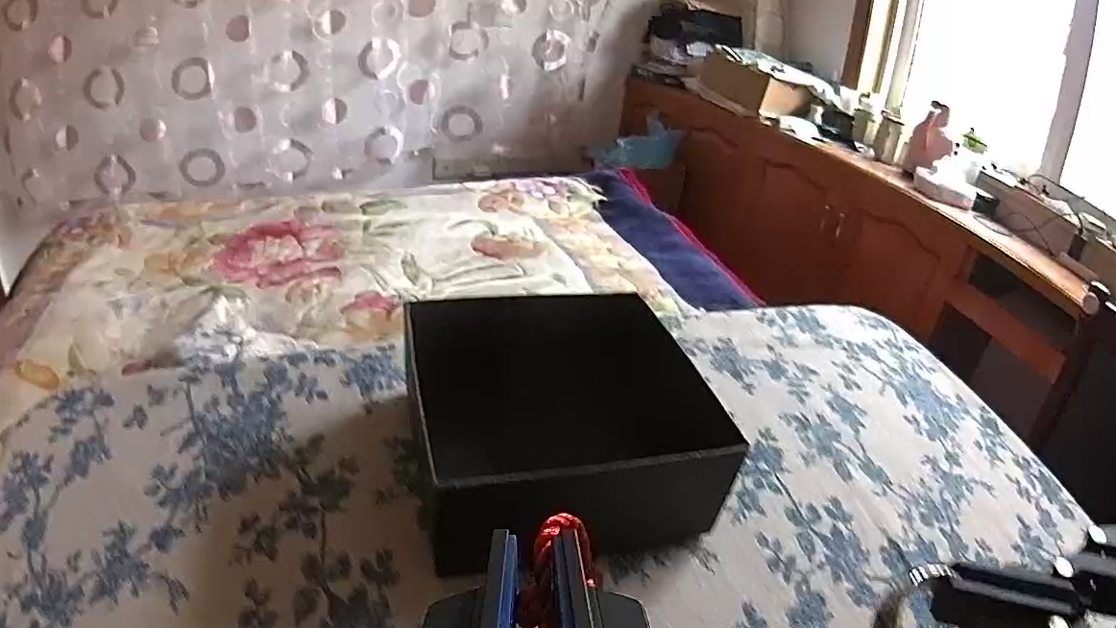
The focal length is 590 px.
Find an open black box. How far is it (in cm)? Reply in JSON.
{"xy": [574, 409], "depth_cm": 31.5}
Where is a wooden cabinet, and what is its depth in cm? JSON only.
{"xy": [871, 208], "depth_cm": 124.7}
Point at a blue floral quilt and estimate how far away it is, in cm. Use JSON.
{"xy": [200, 516], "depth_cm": 23.4}
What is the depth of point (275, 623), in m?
0.201
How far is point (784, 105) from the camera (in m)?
1.529
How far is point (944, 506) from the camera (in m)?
0.286
